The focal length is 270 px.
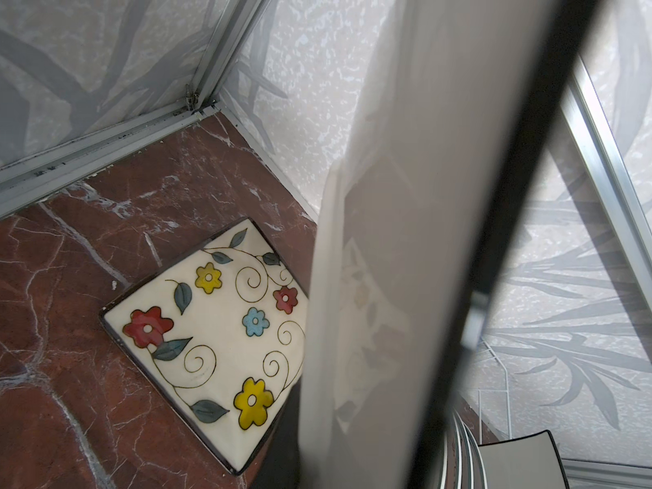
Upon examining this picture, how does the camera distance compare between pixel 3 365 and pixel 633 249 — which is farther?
pixel 633 249

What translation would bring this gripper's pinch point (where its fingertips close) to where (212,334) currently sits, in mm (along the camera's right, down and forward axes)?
(-133, 49, 230)

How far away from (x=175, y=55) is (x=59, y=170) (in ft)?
0.656

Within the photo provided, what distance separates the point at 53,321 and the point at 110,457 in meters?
0.122

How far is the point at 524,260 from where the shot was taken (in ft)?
1.539

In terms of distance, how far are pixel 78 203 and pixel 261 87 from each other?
11.91 inches

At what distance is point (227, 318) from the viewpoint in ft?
1.126

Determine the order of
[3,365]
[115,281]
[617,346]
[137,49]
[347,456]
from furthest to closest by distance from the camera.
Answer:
[617,346] > [137,49] > [115,281] > [3,365] > [347,456]

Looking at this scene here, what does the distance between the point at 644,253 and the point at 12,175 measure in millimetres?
732

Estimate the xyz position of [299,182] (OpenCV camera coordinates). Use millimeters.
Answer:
(-52, -113, 536)

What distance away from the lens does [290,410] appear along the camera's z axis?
0.257 ft

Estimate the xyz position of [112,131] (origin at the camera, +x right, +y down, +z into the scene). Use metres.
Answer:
(-0.283, -0.140, 0.362)

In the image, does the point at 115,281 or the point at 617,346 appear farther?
the point at 617,346

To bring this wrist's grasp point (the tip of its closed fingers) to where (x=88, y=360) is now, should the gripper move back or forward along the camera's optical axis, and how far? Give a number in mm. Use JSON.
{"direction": "forward", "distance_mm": 155}

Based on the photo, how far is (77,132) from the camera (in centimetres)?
33.8

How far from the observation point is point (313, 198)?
54.4cm

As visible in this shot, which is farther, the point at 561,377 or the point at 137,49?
the point at 561,377

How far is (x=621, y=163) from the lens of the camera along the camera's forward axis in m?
0.317

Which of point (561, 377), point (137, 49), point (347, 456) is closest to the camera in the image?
point (347, 456)

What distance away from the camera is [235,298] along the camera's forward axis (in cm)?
35.8

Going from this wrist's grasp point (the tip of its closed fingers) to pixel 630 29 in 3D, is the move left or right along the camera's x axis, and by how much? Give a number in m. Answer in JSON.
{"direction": "right", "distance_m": 0.311}

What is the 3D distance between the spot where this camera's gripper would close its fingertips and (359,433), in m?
0.027

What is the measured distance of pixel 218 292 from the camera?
34.5 cm

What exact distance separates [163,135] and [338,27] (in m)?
0.274

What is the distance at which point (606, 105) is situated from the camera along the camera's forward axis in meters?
0.318

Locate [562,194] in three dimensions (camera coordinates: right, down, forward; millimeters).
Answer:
(334, -67, 388)

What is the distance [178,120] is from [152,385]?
33.4cm
